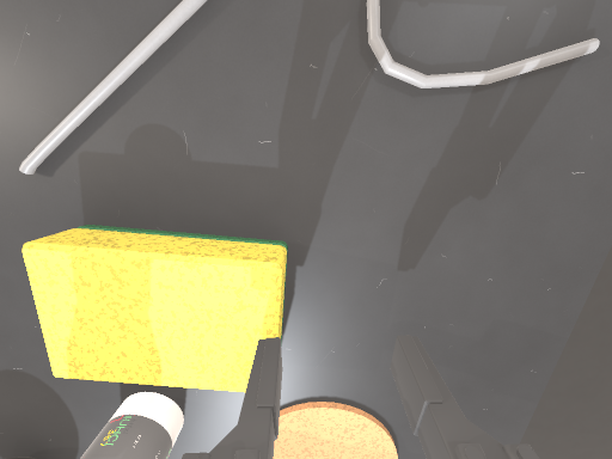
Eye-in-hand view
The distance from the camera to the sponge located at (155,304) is 11 centimeters.
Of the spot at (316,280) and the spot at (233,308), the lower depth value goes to the spot at (233,308).
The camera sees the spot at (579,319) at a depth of 93 centimeters.
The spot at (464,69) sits 11 centimeters from the camera.
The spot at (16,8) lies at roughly 10 centimeters from the camera.
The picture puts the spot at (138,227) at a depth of 13 centimeters.
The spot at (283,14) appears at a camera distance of 10 centimeters.
